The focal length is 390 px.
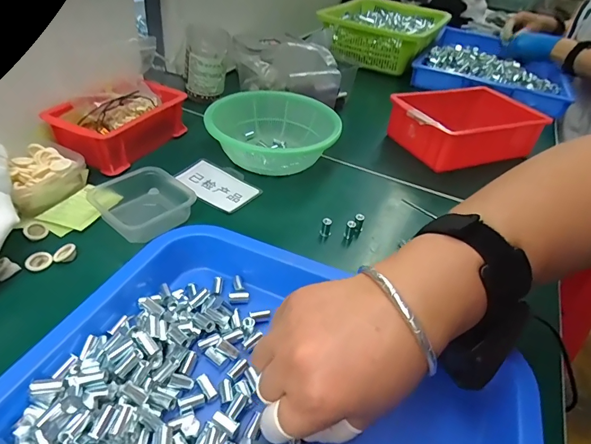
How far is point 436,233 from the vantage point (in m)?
0.230

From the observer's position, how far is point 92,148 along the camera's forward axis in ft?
1.418

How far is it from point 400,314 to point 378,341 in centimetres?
1.8

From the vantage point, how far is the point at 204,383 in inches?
10.35

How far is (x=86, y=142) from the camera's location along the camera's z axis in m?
0.427

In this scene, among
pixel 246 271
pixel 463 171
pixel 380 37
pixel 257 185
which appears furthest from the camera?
pixel 380 37

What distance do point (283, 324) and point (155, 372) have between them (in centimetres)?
10.5

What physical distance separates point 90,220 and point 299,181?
0.231 m

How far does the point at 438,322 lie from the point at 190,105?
1.751 ft

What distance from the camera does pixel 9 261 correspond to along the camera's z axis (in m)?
0.329

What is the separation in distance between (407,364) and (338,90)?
518mm

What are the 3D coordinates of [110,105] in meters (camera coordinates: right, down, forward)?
(-0.214, -0.135, 0.458)

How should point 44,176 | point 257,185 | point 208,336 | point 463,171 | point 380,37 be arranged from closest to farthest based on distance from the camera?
1. point 208,336
2. point 44,176
3. point 257,185
4. point 463,171
5. point 380,37

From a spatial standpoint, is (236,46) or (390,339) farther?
(236,46)

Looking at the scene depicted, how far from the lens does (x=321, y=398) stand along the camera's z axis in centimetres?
18.7

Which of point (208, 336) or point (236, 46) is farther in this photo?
point (236, 46)

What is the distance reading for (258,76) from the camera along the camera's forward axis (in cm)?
58.0

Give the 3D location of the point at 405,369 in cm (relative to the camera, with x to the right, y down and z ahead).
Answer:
(5.6, 7.4, 19.9)

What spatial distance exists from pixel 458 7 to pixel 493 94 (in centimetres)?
107.0

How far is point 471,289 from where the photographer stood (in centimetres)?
21.0

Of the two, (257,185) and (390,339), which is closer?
(390,339)

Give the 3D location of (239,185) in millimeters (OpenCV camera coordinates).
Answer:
(-65, -43, 456)

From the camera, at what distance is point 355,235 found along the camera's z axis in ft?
1.365
